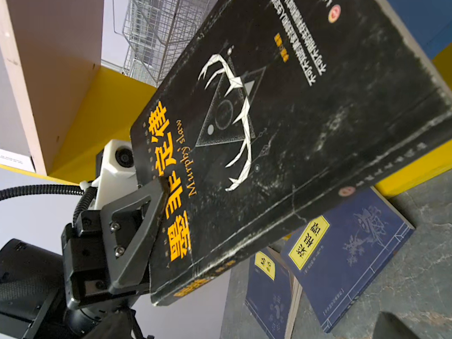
(1) Compared with the left side of the image, does the right side show less or more of the cover @ (301, 99)?
Solution: more
(2) If the camera had to face the navy book @ (338, 252) squarely, which way would it rotate, left or right?
Solution: right
